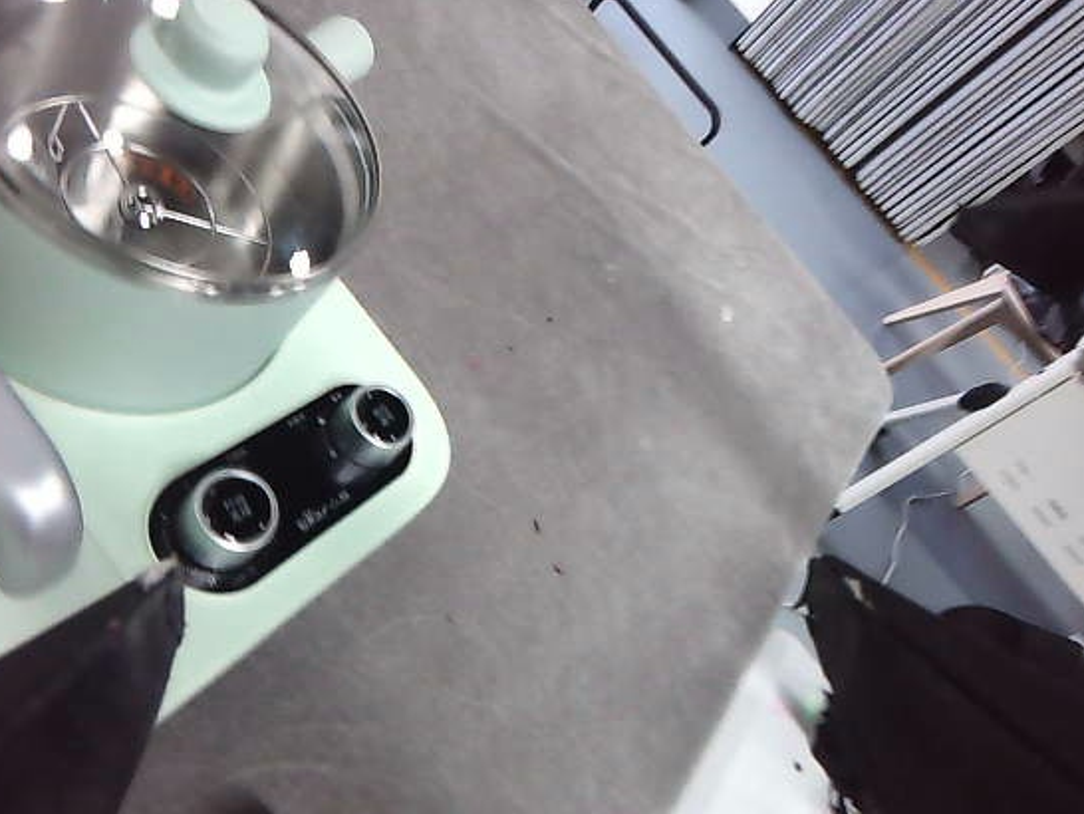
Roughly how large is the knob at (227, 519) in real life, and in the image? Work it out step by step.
Real span ≈ 3.8 cm
Endpoints: (211, 569), (245, 469)
Span in pixels = √((245 - 211)² + (569 - 469)²) = 106 px
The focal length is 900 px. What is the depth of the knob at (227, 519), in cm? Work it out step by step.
Depth = focal length × real span / span in pixels = 900 × 3.8 / 106 = 32.3 cm
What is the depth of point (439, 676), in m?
0.438
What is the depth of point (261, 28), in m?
0.310
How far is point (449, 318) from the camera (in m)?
0.575
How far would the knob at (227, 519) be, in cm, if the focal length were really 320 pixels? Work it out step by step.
Depth = focal length × real span / span in pixels = 320 × 3.8 / 106 = 11.5 cm
